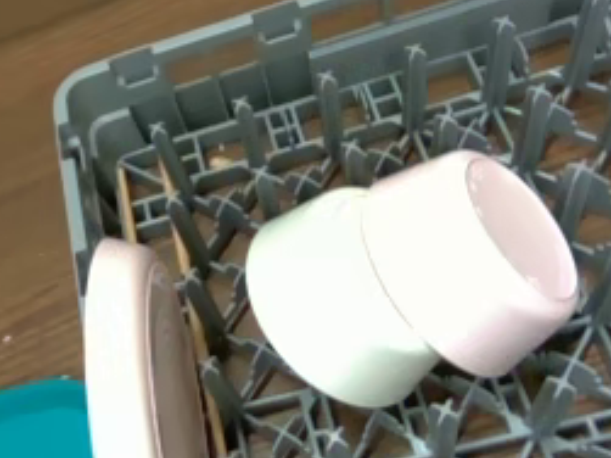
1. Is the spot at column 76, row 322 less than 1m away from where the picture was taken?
Yes
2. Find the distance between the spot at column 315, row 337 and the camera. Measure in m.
0.392
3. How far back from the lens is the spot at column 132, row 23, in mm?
660
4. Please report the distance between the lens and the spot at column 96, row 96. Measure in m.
0.509
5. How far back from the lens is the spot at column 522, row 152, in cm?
52.3
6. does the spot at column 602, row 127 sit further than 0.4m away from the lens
Yes
